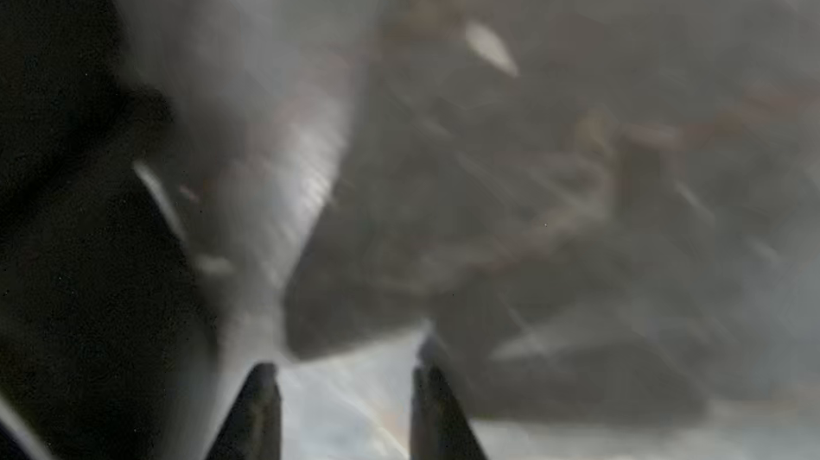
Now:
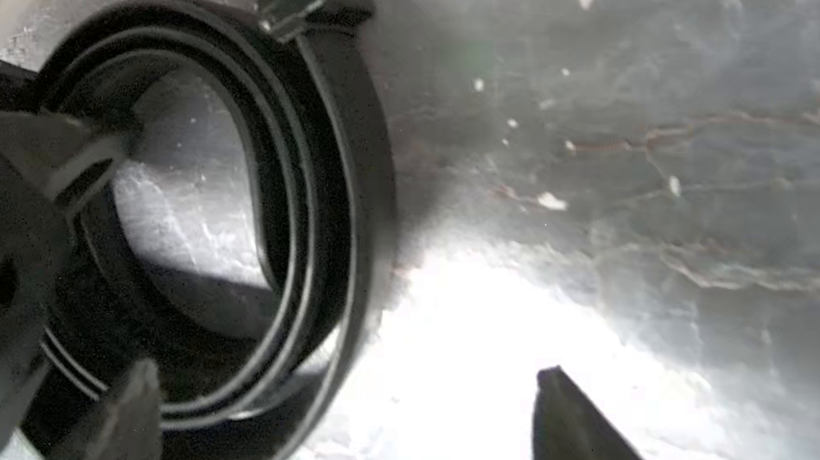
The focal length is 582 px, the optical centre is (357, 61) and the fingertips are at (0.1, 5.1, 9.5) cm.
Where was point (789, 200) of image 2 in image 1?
[452, 146]
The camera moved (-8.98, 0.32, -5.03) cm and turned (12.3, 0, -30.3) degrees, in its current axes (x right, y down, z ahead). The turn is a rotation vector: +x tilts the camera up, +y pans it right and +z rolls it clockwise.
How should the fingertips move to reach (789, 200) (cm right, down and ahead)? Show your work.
In image 1: (452, 146)
Lens distortion: small
Corrected for the turn = (452, 146) rotated by (-12.3, 0, 30.3) degrees = (365, 314)
Shift in x = 365 − 789 = -424 px
Pixels from centre = 365 − 357 = 8 px
Depth = (focal length × move right − pixels from centre × move ahead) / shift = (582 × (-8.98) − 8 × (-5.03)) / (-424) = (-5226.36 − (-40.24)) / (-424) = -5186.12 / (-424) = 12.2 cm
Right of the camera ≈ 9.1 cm
Down from the camera ≈ 2.7 cm
From the fingertips = (right, down, depth) − fingertips = (9.1, 2.7, 12.2) − (0.1, 5.1, 9.5) = (9.0, -2.4, 2.7) cm
Between the fingers? no
